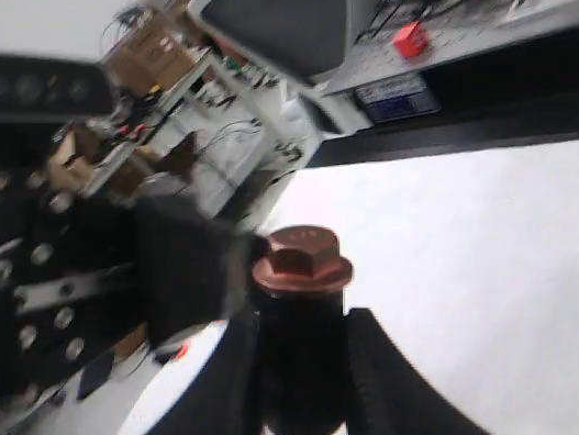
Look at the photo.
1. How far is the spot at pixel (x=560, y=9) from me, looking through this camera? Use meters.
0.593m
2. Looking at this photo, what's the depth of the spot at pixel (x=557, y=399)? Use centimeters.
35.5cm
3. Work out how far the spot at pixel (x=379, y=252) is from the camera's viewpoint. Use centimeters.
56.2cm
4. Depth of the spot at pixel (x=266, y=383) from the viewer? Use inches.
4.3in
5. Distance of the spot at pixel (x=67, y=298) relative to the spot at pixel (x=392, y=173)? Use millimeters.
496mm
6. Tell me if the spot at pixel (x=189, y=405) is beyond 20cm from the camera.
No
